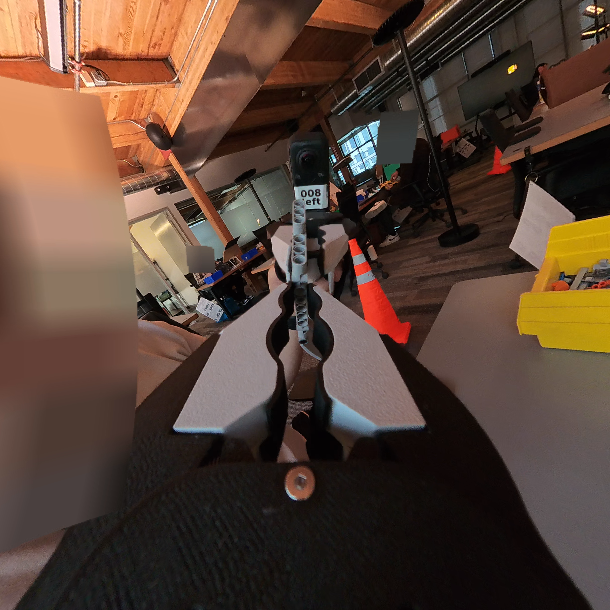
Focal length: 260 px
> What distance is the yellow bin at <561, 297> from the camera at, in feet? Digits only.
1.0
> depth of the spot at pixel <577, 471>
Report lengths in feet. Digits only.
0.8
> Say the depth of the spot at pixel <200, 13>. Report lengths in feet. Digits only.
9.1
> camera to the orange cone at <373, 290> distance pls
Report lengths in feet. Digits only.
5.3
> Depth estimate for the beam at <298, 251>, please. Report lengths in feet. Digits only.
0.4
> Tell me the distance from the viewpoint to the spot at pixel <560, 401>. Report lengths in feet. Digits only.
1.0
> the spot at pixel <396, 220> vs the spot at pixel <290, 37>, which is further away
spot at pixel <396, 220>
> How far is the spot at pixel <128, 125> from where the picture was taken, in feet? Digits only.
13.4
